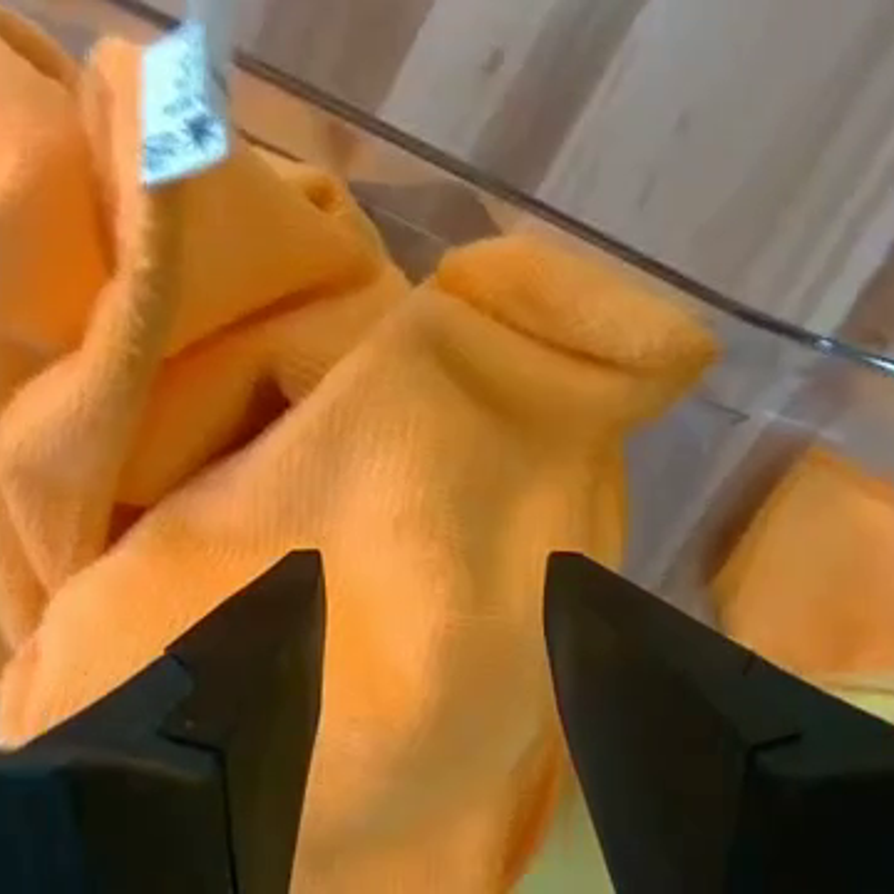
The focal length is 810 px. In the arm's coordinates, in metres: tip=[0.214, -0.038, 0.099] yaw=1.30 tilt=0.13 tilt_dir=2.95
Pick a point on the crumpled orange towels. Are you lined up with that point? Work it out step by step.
Crumpled orange towels: at (140, 423)
Going straight down, the gripper lands at: (432, 529)
Offset right in the picture ≈ -0.053 m
Offset up in the picture ≈ 0.016 m
Picture right, in the arm's axes = (cos(yaw), sin(yaw)) = (cos(1.30), sin(1.30)) = (0.267, 0.964)
Picture up, in the arm's axes = (-sin(yaw), cos(yaw)) = (-0.964, 0.267)
Move = offset right × picture right + offset up × picture up = -0.053 × (0.267, 0.964) + 0.016 × (-0.964, 0.267) = (-0.030, -0.047) m
Target = tip + move = (0.214, -0.038) + (-0.030, -0.047) = (0.184, -0.085) m
Distance to move = √((-0.030)² + (-0.047)²) = 0.056 m
Lined up (within 0.02 m)? 0.056 ≥ 0.02, so no
